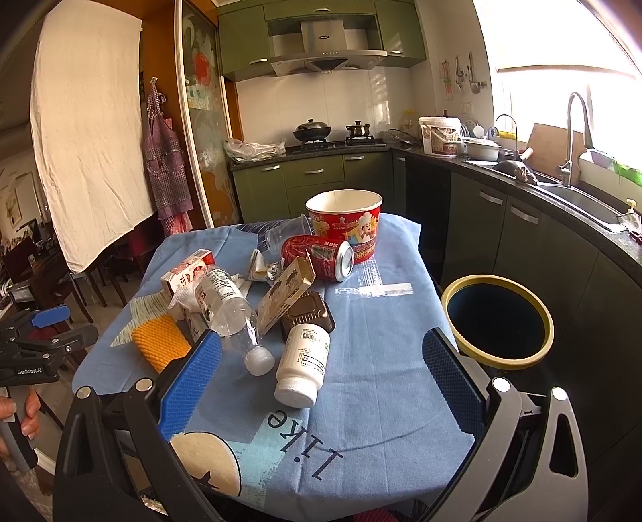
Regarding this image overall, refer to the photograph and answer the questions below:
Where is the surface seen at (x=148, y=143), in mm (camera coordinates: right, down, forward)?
(-989, -707, 1058)

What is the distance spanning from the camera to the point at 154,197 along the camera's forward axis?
124.2 cm

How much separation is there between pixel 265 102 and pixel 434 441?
2.556 m

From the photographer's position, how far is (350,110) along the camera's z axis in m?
2.034

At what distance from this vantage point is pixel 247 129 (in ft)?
6.821

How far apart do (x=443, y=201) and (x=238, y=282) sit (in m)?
1.139

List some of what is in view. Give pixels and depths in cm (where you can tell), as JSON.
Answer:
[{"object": "white bottle", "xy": [305, 361], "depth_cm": 21.0}, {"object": "bin", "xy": [498, 321], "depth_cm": 42.8}, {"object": "stove", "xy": [333, 141]}]

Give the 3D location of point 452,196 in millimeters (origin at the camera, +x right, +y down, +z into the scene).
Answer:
(651, -332, 1043)

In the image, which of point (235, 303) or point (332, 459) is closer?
point (332, 459)

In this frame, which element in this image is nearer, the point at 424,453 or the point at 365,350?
the point at 424,453

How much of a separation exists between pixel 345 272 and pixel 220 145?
1.722m

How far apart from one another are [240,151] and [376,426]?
1.955 m

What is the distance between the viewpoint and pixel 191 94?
1108 millimetres

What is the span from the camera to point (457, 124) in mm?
1010

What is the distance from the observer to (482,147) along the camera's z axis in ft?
3.245

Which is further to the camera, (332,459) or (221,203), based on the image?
(221,203)

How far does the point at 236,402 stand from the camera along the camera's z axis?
0.226 metres

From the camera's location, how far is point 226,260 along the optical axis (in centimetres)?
51.6
